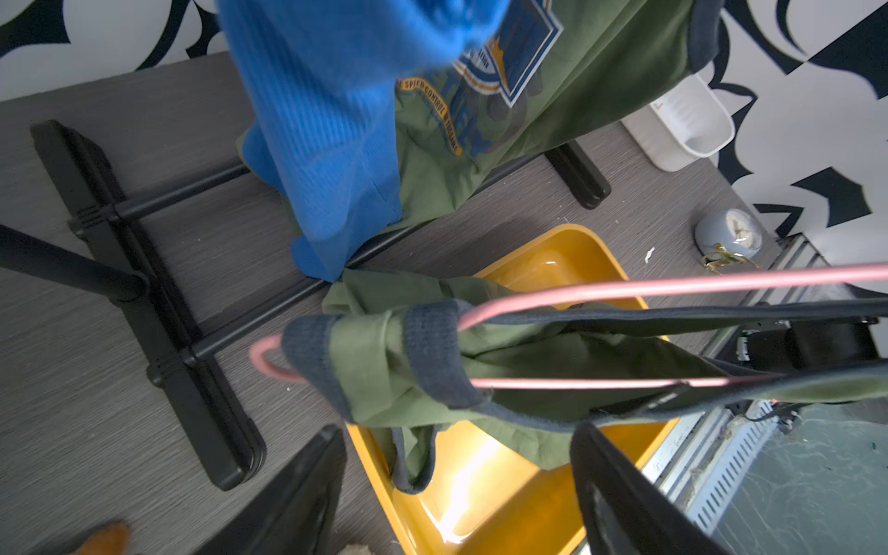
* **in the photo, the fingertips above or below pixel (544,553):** above
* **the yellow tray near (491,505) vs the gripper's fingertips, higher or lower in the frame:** lower
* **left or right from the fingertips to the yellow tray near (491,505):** right
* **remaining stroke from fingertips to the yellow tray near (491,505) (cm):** 12.9
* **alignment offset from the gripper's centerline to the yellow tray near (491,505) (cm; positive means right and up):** (4.2, -28.2)
